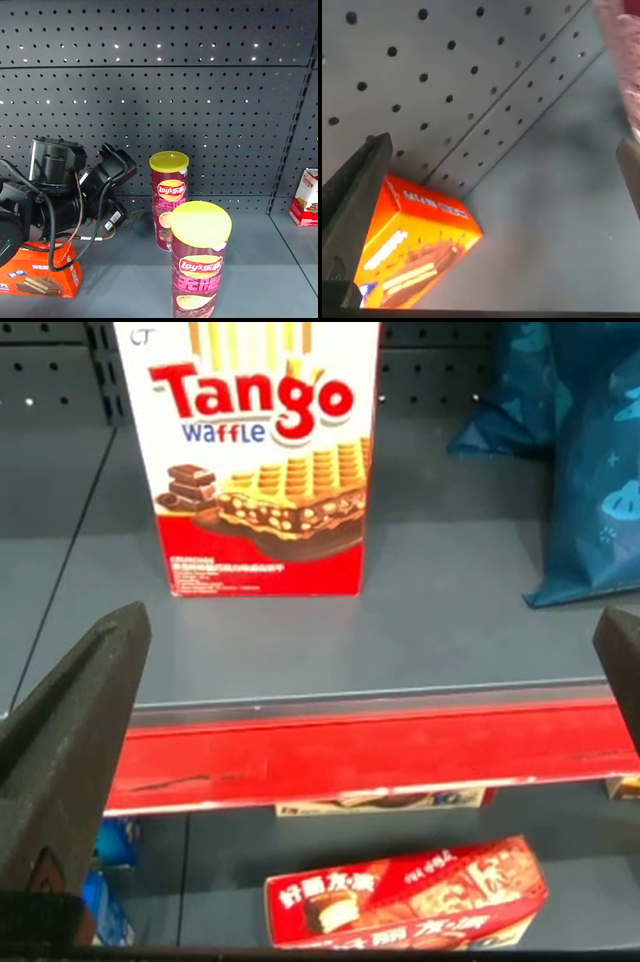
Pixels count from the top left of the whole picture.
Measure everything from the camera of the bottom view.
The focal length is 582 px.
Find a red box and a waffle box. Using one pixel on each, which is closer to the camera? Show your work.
Red box: at (402, 892), depth ≈ 50.6 cm
Waffle box: at (258, 454), depth ≈ 24.7 cm
Depths: 24.7 < 50.6
Closer to the camera: waffle box
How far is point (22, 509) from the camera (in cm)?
35.4
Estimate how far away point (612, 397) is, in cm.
28.3
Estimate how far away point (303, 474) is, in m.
0.26
